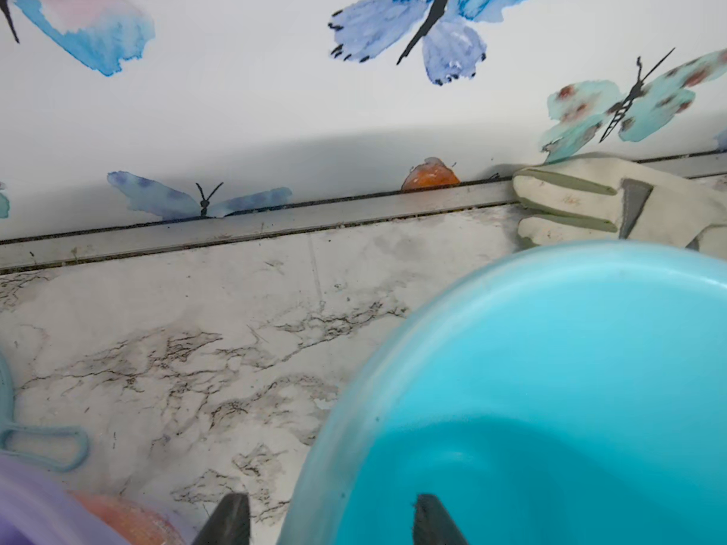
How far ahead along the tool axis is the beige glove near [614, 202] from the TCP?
Roughly 28.0 cm.
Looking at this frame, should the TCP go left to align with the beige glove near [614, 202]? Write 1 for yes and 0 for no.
0
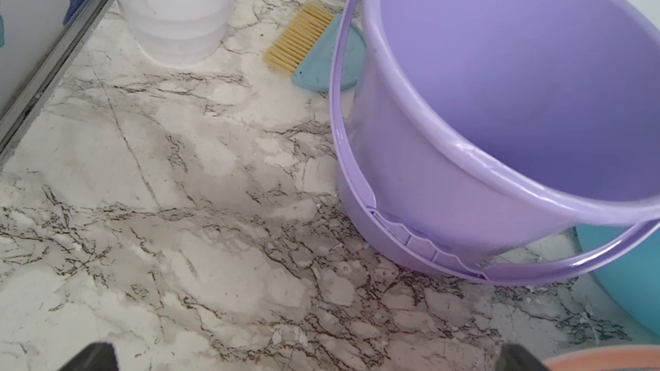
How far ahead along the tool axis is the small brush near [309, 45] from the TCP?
Roughly 37.8 cm.
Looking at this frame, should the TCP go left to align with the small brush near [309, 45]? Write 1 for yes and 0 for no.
0
